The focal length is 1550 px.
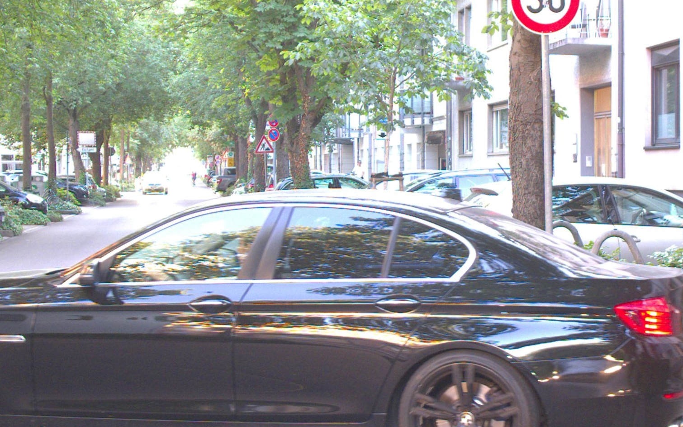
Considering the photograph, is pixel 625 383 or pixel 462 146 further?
pixel 462 146

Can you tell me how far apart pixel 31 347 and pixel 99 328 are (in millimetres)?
429

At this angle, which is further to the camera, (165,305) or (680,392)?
(165,305)

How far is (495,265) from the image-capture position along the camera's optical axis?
7.72m

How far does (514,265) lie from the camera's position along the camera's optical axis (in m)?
7.65

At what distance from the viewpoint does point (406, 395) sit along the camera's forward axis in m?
7.61

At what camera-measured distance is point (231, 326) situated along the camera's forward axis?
7834mm

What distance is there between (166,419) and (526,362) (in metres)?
1.86

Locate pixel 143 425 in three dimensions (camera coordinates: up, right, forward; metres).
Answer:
(-1.08, -1.02, 8.00)

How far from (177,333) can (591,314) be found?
212cm

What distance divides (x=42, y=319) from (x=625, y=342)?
2998mm

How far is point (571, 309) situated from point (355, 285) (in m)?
1.99

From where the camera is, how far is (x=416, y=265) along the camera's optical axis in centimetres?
774

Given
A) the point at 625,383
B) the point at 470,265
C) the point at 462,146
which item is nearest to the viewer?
the point at 625,383

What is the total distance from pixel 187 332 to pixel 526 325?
1745 millimetres

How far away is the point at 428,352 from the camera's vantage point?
754 centimetres

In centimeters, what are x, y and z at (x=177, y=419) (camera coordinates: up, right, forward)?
(-104, -83, 789)

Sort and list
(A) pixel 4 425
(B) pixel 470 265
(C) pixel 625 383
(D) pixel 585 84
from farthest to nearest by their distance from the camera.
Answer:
(D) pixel 585 84 > (A) pixel 4 425 > (B) pixel 470 265 > (C) pixel 625 383

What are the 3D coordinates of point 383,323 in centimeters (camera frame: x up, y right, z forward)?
(-53, 21, 762)

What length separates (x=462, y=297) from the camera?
7632 mm

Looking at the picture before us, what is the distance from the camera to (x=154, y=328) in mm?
7982

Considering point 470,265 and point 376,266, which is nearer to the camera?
point 470,265

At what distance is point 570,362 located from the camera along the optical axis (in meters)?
7.38
